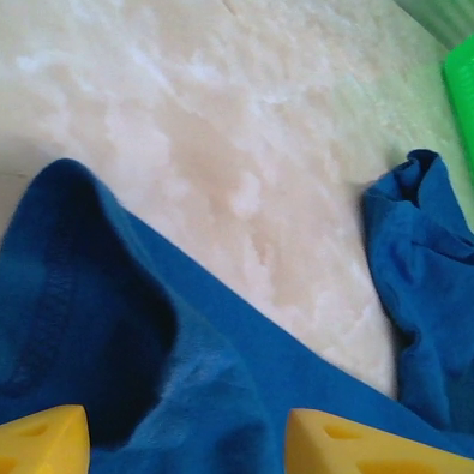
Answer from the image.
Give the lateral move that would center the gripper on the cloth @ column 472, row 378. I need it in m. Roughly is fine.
0.18 right
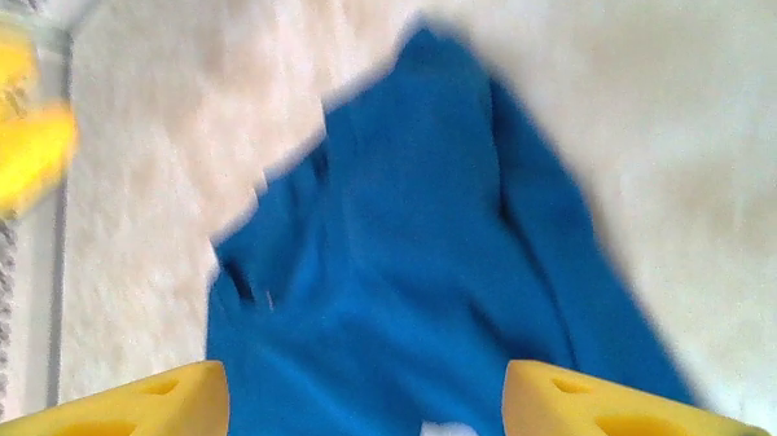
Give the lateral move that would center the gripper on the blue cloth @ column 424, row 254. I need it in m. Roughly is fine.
0.03 right
